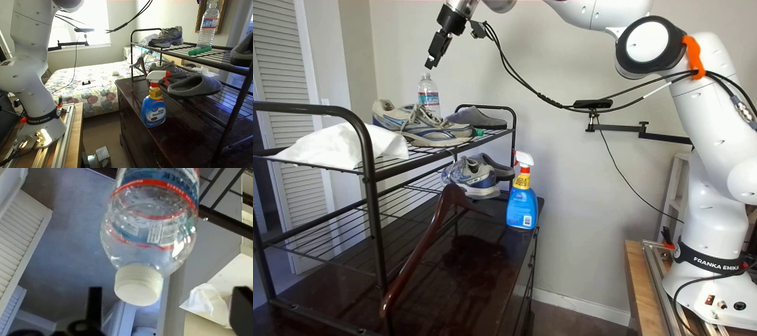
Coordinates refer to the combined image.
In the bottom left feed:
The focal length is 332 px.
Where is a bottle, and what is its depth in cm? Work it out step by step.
Pixel: (158, 198)
Edge pixels: (109, 198), (198, 205)
Span in the image = sqrt((198 - 109)^2 + (205 - 198)^2) = 89 px
True span: about 5.8 cm
Depth = focal length * true span / span in the image = 332 * 5.8 / 89 = 21.6 cm
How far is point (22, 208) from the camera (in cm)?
187.5
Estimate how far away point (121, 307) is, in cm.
267.6
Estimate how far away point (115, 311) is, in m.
2.73
